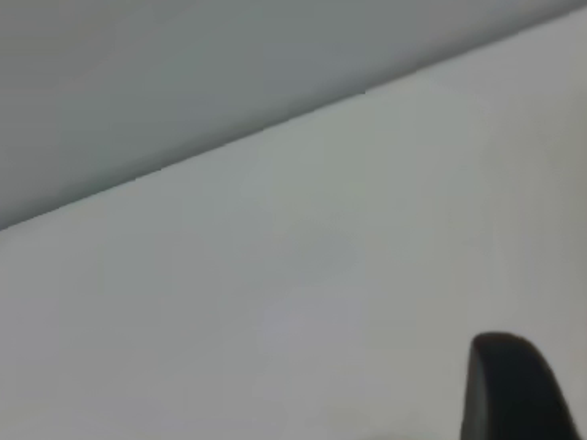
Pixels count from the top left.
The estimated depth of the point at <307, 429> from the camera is 52 centimeters.
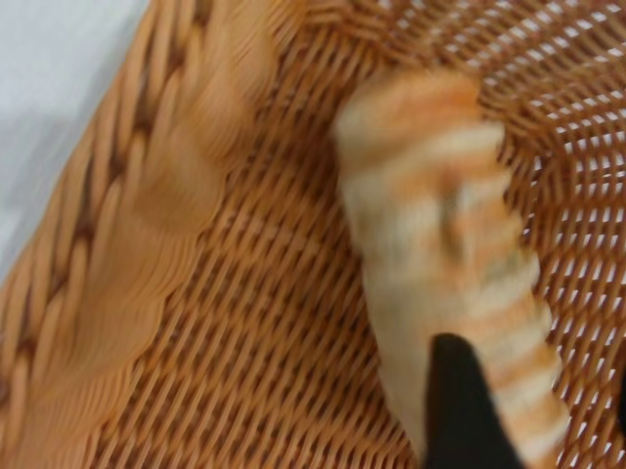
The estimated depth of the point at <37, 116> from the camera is 20 centimeters.
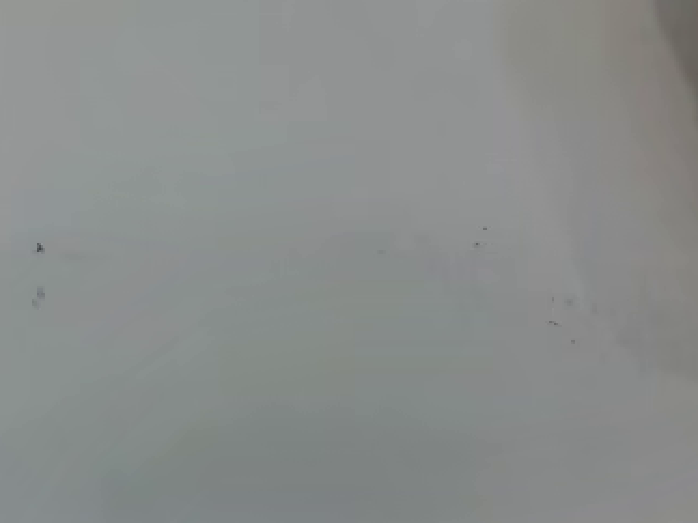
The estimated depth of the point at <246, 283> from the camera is 49 centimeters.
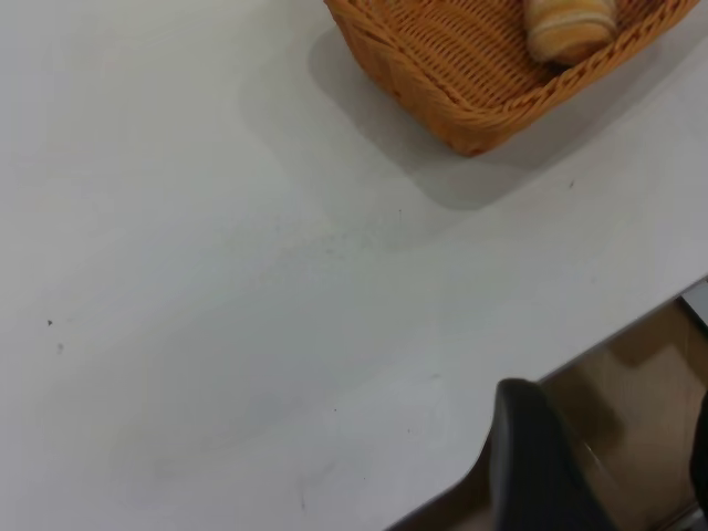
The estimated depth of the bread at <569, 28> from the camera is 47 centimeters.
